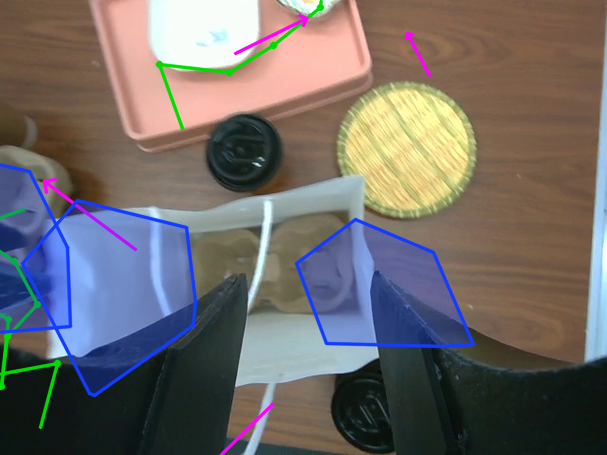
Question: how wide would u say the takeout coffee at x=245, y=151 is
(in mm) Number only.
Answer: 85

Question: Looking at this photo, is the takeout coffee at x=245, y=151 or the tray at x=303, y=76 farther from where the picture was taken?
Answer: tray

